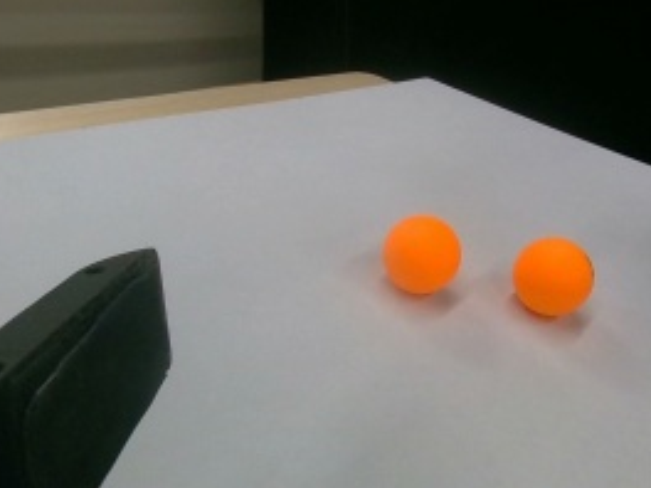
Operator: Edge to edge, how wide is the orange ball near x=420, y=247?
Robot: Approximately 3.8 cm.
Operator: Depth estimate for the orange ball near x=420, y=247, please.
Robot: Approximately 25.7 cm.
